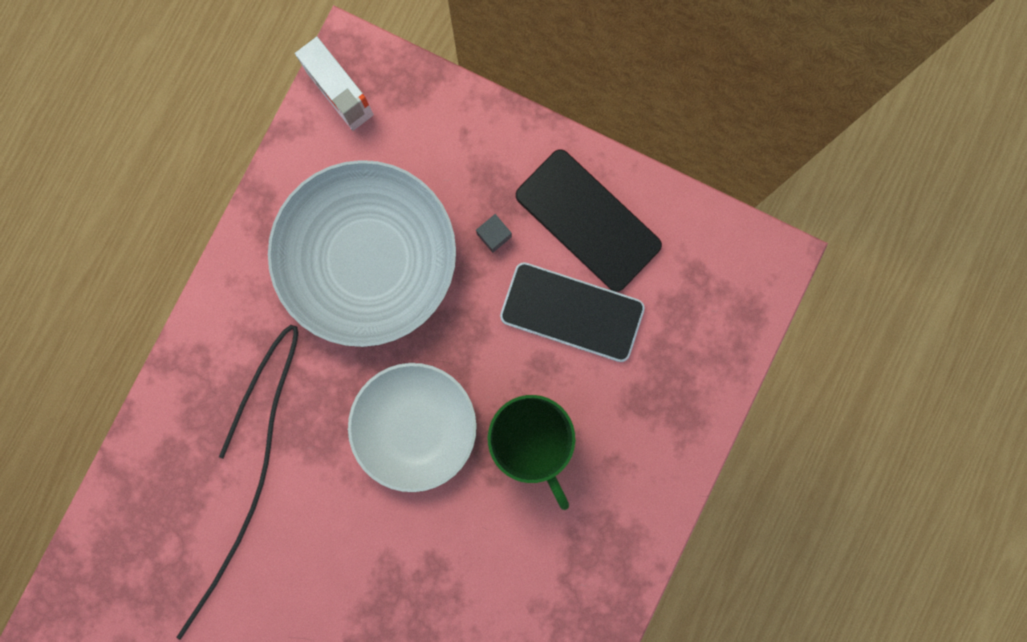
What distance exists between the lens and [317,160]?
1.085 meters

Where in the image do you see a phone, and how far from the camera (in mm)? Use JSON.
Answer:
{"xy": [588, 220], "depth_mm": 1071}

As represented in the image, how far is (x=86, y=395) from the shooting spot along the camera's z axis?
1919mm

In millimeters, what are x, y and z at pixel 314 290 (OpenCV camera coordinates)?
(-209, -32, 1060)

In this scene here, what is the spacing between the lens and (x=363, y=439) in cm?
104.2

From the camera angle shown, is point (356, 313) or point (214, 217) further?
point (214, 217)

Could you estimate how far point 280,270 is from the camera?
1.039 metres

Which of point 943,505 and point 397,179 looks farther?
point 943,505

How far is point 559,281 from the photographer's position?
1.065 m

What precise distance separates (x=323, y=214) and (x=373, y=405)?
20.8 centimetres

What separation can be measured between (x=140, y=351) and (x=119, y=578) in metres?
0.954

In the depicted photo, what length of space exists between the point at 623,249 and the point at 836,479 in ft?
3.401

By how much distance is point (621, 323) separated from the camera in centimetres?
106.1

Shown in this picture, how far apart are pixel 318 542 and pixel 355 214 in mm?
344

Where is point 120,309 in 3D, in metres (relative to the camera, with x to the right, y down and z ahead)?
(-0.749, -0.022, 1.933)

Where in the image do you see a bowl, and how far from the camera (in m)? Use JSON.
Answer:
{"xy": [412, 427], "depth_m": 1.055}

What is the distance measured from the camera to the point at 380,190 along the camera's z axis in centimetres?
106.4

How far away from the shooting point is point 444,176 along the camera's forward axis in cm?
108.4

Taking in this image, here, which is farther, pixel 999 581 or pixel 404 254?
pixel 999 581
